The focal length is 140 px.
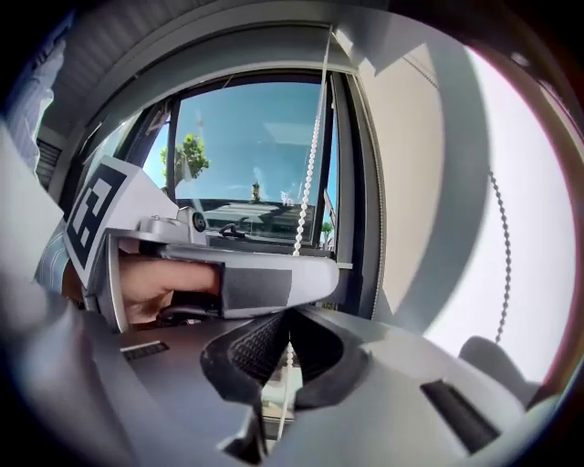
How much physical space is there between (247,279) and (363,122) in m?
0.406

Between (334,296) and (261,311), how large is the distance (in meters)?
0.235

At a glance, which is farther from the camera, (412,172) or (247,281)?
(412,172)

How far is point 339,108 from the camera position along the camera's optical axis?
0.300 meters

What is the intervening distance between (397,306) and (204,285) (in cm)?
23.3

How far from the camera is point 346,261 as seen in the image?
25.2 cm

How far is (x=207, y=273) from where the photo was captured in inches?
2.44

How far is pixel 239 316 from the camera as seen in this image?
2.45 inches

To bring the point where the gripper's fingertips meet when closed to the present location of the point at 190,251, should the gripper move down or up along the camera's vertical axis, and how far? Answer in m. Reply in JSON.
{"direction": "up", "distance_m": 0.045}

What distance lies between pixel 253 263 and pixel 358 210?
9.93 inches

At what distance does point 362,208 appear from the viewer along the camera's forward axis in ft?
0.809

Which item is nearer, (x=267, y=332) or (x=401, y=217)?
(x=267, y=332)

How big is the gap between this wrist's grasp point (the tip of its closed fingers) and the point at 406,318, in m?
0.170

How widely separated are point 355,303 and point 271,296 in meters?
0.225

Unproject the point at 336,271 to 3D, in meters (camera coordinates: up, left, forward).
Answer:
(-0.026, -0.030, 0.091)

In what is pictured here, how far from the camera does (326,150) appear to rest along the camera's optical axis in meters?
0.520

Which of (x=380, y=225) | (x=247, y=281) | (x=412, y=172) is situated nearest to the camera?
(x=247, y=281)

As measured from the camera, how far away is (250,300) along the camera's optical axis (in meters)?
0.063

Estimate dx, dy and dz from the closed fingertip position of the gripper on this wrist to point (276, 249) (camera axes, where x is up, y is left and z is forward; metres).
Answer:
(0.021, 0.024, 0.166)

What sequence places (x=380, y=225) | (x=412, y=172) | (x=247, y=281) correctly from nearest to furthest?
1. (x=247, y=281)
2. (x=412, y=172)
3. (x=380, y=225)

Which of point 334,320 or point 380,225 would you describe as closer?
point 334,320

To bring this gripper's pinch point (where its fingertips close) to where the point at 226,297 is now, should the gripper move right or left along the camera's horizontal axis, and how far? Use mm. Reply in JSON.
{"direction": "left", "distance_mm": 24}

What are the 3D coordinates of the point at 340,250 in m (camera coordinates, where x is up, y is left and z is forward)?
(-0.032, -0.093, 0.255)

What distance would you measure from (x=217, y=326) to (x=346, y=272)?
24.6cm

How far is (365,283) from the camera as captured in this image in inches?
8.59

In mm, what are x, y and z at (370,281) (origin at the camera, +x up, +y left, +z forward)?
(-85, -137, 218)

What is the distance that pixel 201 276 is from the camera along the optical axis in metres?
0.061
